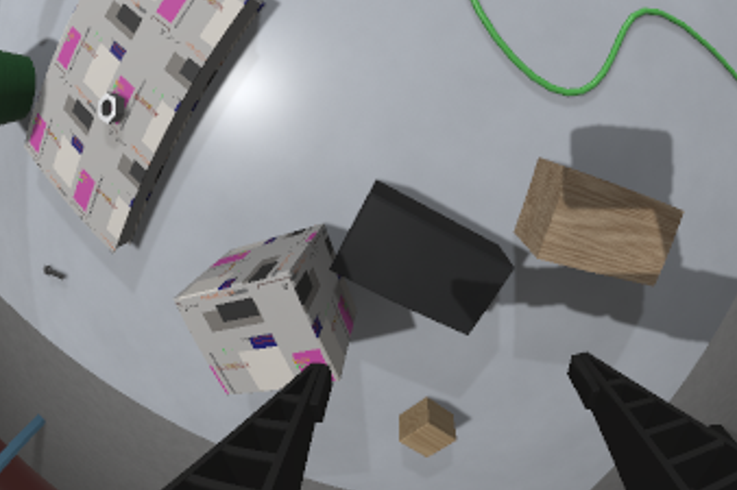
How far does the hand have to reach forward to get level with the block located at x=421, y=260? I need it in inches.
3.3 inches.
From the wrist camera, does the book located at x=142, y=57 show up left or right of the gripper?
Left.
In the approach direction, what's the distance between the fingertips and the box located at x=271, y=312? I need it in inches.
2.0 inches.
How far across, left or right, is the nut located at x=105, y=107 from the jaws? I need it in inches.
7.6 inches left.
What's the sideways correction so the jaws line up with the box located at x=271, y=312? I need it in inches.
2.7 inches left.
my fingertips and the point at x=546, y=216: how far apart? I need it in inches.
4.0 inches.
